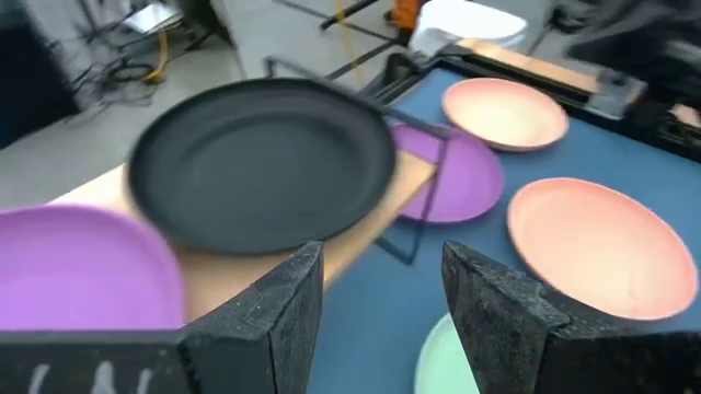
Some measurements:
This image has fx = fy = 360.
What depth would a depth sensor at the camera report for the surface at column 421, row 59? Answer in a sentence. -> Seen from the camera, the surface at column 421, row 59 lies at a depth of 70.6 cm.
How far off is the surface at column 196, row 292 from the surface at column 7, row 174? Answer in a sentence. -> A straight line from the surface at column 7, row 174 to the surface at column 196, row 292 would be 223.3 cm long.
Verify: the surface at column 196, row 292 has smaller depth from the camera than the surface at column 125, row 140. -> Yes
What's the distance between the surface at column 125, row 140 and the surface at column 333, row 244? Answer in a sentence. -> The estimated distance from the surface at column 333, row 244 to the surface at column 125, row 140 is 216.7 cm.
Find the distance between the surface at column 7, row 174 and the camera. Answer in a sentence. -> The surface at column 7, row 174 has a depth from the camera of 173.7 cm.
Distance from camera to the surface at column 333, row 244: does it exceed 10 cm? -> Yes
